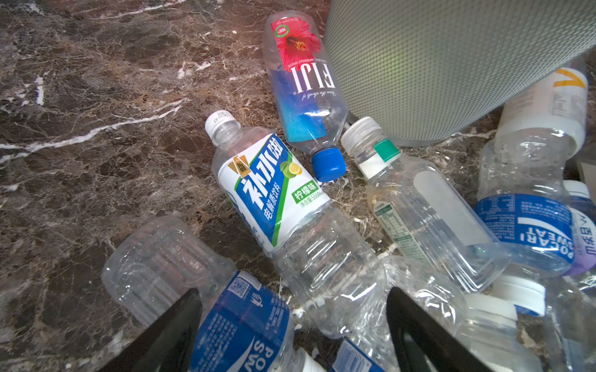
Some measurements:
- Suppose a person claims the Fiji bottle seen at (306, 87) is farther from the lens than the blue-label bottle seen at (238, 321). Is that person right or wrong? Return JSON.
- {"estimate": "right"}
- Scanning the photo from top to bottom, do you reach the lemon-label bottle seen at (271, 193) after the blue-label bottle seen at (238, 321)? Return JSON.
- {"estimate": "no"}
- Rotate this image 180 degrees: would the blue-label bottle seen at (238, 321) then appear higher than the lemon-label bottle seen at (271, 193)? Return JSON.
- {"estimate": "yes"}
